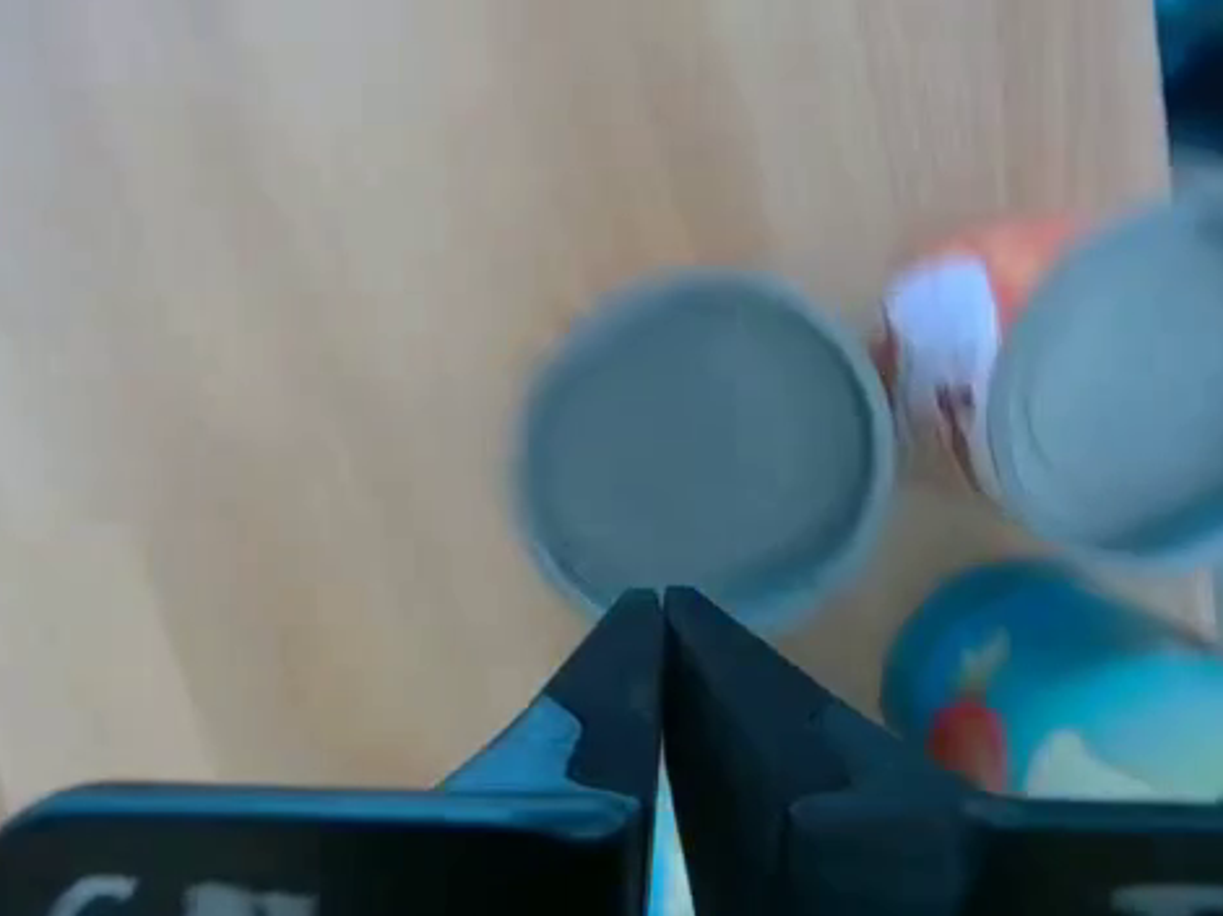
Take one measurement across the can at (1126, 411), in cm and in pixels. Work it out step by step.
Real size ≈ 6.0 cm
Edges: (1102, 229), (1147, 564)
Apparent size = sqrt((1147 - 1102)^2 + (564 - 229)^2) = 338 px
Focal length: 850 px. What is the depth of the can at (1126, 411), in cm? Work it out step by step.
Distance from the camera = focal length * real size / apparent size = 850 * 6.0 / 338 = 15.1 cm
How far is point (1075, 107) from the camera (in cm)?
18.3
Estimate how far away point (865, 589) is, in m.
0.208
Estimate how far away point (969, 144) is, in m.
0.185
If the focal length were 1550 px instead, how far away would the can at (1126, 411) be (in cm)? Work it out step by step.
Distance from the camera = focal length * real size / apparent size = 1550 * 6.0 / 338 = 27.5 cm
